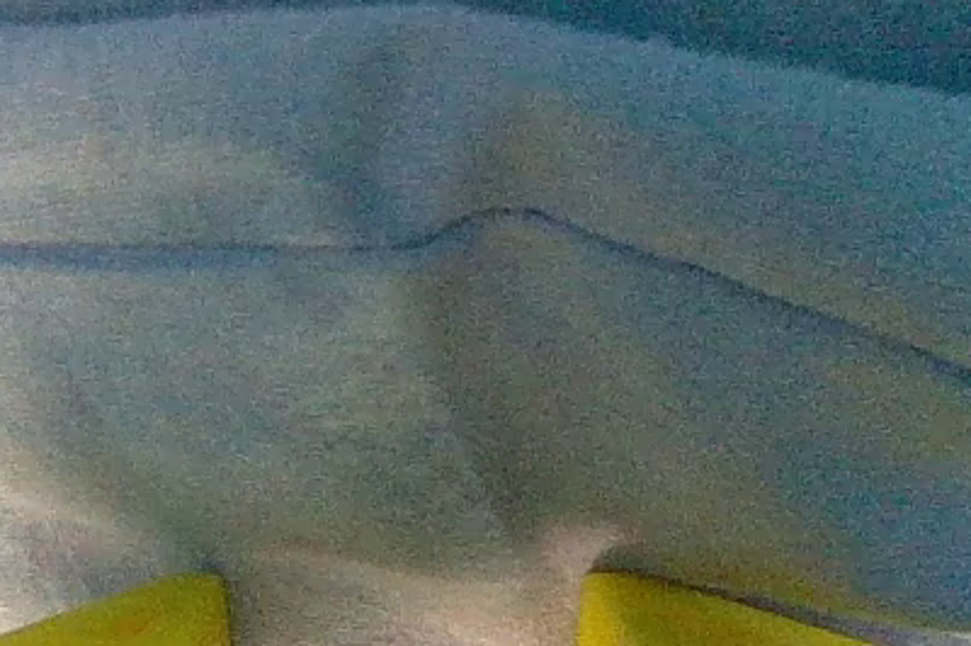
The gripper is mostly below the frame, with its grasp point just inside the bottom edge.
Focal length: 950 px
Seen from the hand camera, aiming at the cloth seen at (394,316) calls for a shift up.
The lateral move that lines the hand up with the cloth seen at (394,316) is 1 mm to the left.
